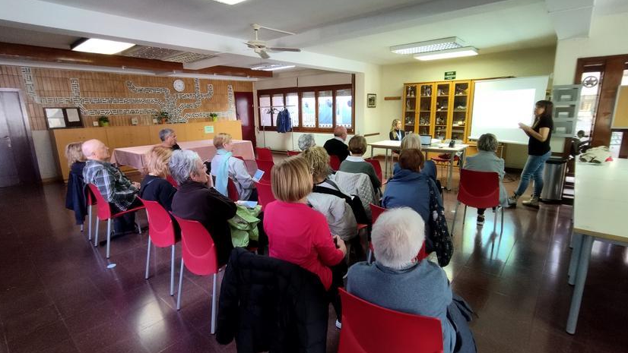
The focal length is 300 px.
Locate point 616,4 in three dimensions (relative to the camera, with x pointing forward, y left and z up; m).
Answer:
(3.74, -3.78, 2.15)

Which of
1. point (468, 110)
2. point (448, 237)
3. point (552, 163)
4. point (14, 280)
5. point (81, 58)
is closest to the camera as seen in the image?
point (448, 237)

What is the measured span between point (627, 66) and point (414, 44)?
9.71 feet

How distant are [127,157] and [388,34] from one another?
5.20 metres

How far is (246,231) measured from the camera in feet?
6.94

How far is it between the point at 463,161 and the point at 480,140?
7.58ft

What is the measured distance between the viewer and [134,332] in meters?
2.04

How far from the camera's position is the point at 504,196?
3.22m

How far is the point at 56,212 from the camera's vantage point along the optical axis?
468 centimetres

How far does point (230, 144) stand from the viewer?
3.73 meters

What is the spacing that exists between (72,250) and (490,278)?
4229 millimetres

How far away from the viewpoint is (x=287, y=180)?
1.53 metres

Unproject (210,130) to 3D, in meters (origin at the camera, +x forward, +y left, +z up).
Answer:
(8.87, 3.05, 1.36)

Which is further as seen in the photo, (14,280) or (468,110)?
(468,110)

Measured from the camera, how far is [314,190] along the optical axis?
2.17m

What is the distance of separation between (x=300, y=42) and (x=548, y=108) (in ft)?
12.3

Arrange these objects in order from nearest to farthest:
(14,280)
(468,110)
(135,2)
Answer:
(14,280)
(135,2)
(468,110)

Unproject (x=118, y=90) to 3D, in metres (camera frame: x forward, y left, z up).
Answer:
(7.72, 4.98, 2.19)

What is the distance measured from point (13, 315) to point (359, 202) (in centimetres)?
277

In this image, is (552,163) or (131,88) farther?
(131,88)

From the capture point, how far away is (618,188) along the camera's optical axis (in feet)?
8.05

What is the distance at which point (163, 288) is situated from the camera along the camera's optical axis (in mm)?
2551

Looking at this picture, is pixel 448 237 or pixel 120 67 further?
pixel 120 67
